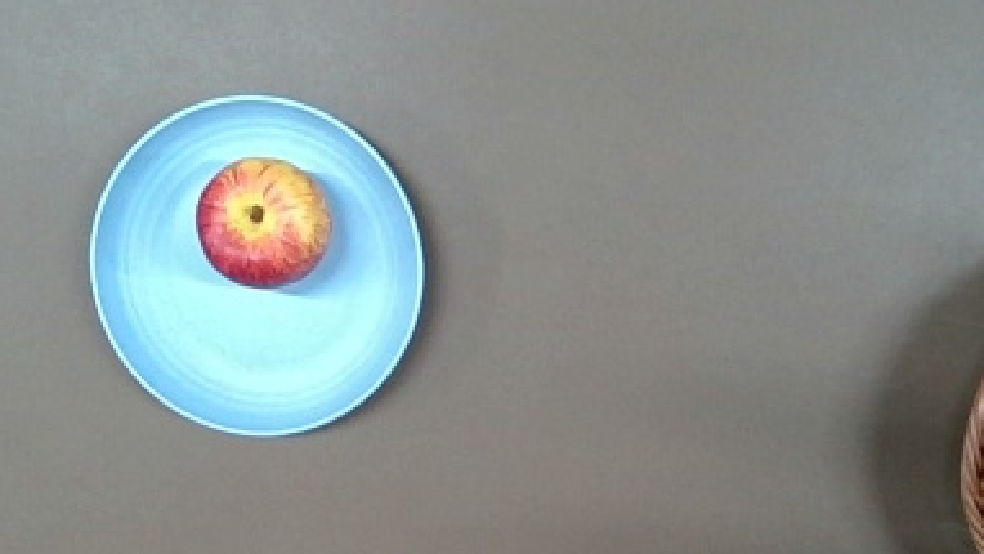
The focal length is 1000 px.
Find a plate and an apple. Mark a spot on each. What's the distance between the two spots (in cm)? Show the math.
Plate: pixel (204, 343), depth ≈ 60.7 cm
Apple: pixel (261, 220), depth ≈ 53.8 cm
Gap across the image ≈ 7.8 cm
Depth gap = 60.7 − 53.8 = 6.9 cm
Total distance = √(gap across the image² + depth gap²) = √(7.8² + 6.9²) = 10.4 cm
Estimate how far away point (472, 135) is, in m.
0.58
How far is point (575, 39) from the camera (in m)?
0.57
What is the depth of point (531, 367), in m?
0.61
